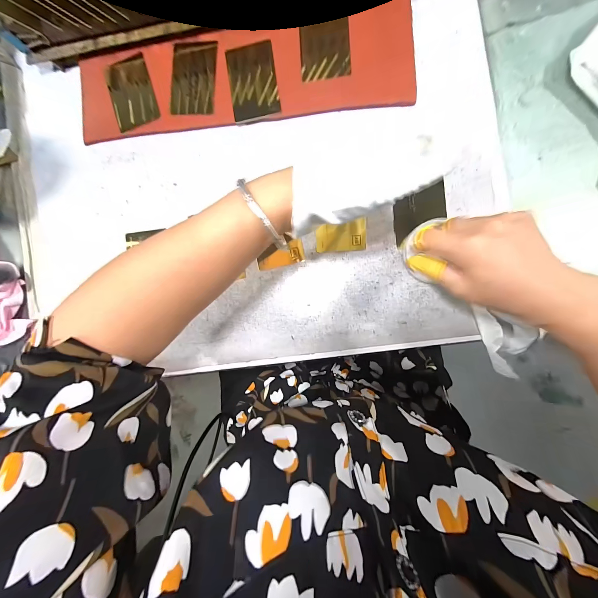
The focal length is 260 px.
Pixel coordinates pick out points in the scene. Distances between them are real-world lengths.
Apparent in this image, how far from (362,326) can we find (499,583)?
19.6 centimetres

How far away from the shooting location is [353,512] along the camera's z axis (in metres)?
0.13

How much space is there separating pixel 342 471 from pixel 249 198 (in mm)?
172

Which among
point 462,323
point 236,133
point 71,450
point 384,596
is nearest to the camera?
point 384,596

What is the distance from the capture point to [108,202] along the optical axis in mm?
320

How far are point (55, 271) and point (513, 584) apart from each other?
477 millimetres

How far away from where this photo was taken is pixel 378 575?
0.378 feet

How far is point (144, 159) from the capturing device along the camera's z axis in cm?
31.9

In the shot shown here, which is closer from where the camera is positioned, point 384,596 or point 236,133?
point 384,596

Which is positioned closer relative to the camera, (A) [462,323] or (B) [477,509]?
(B) [477,509]

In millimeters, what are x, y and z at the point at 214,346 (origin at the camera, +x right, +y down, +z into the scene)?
(-97, 54, 302)

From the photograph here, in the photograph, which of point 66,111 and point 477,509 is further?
point 66,111

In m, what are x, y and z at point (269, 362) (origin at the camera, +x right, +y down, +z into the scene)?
(-0.033, 0.070, 0.292)

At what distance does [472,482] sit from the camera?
0.14 meters

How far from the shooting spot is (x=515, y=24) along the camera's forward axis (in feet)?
0.92

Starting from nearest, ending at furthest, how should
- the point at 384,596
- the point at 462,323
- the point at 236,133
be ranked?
the point at 384,596 → the point at 462,323 → the point at 236,133

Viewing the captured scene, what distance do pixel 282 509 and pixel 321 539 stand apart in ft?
0.07

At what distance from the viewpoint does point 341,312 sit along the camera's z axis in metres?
0.29

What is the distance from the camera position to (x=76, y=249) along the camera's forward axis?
12.78 inches

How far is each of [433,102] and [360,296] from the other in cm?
21.7

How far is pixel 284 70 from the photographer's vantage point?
0.29 meters

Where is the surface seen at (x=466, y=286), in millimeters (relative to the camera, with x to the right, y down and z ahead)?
(138, -10, 217)

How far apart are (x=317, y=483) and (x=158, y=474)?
107 mm
